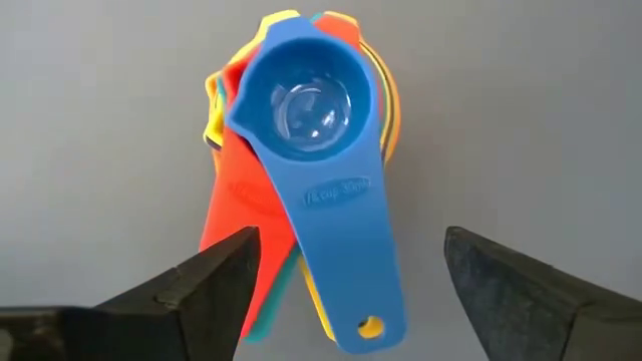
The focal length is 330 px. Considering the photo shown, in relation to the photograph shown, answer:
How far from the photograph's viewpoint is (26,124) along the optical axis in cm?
20.9

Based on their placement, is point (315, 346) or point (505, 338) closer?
point (505, 338)

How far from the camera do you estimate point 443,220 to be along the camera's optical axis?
186mm

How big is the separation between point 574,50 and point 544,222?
0.332ft

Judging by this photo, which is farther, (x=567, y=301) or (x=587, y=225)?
(x=587, y=225)

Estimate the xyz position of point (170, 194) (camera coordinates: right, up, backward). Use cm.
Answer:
(-9.5, -0.6, -20.1)

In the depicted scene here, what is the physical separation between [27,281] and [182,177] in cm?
12.0

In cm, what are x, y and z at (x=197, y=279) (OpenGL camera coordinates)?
(-2.7, -2.0, -6.9)

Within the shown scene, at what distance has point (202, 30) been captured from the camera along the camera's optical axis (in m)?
0.203

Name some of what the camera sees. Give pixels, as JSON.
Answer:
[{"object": "small blue cup", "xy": [313, 100]}, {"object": "measuring cups", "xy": [306, 131]}]

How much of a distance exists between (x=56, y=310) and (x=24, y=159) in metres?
0.239

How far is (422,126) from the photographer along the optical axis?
19.0 centimetres

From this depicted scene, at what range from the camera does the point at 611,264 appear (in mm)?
179

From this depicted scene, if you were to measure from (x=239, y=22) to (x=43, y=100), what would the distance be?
13.8 centimetres

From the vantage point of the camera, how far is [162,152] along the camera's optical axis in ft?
0.663

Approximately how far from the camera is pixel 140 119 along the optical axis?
20.5 centimetres

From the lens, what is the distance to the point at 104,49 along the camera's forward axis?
21.0 centimetres

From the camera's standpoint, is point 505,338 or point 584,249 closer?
point 505,338
